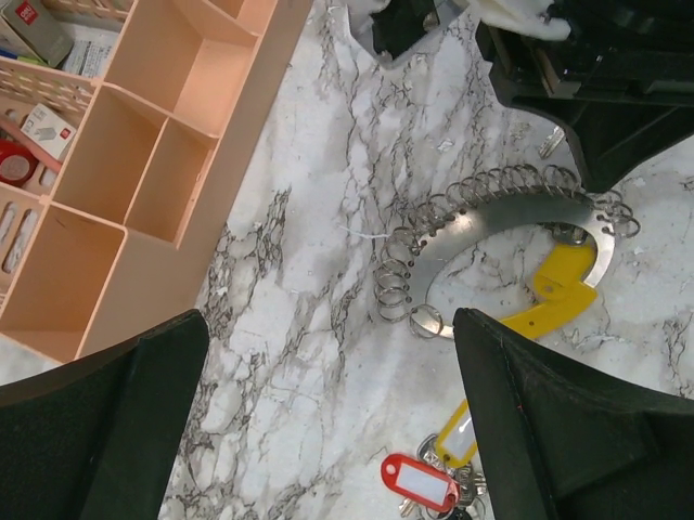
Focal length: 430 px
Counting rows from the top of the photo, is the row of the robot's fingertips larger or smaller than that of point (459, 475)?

Smaller.

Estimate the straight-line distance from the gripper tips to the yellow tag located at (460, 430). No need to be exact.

15 cm.

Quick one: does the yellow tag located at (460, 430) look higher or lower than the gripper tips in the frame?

Lower.

